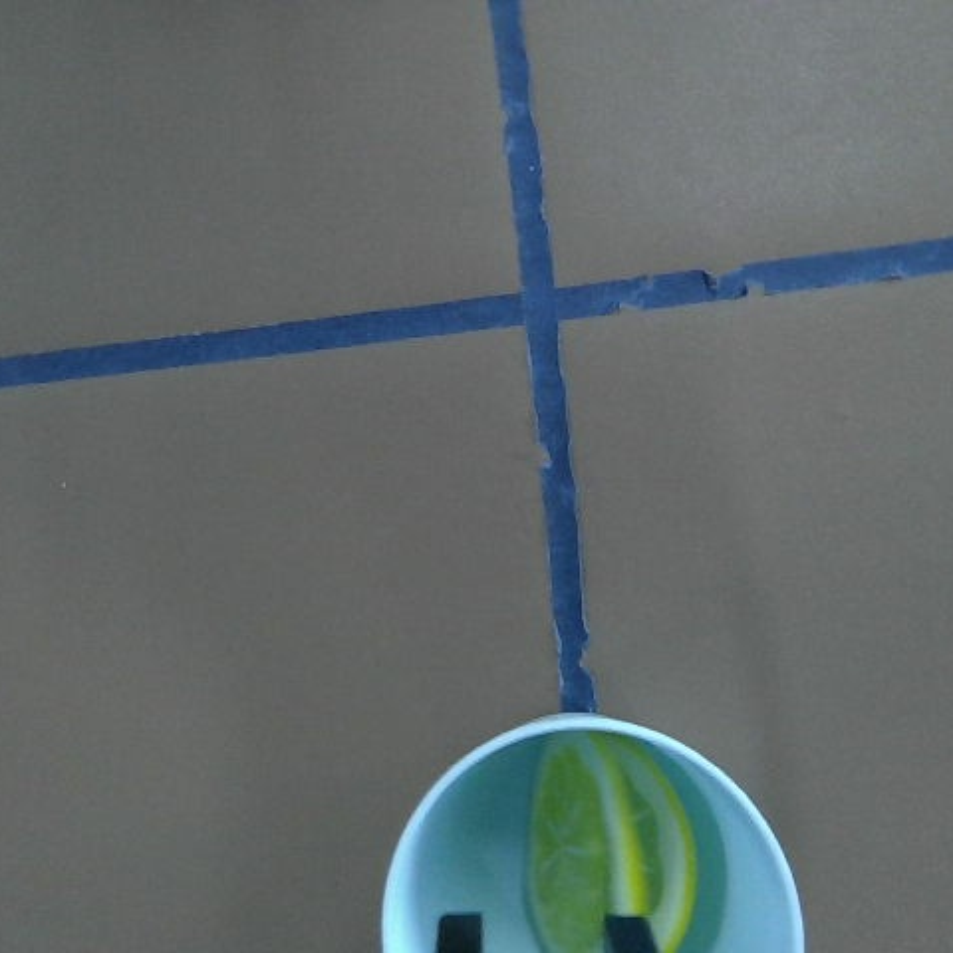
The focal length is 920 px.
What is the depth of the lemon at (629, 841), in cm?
22.1
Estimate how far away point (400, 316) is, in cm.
27.3
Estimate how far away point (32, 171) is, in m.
0.294
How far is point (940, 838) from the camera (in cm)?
23.8
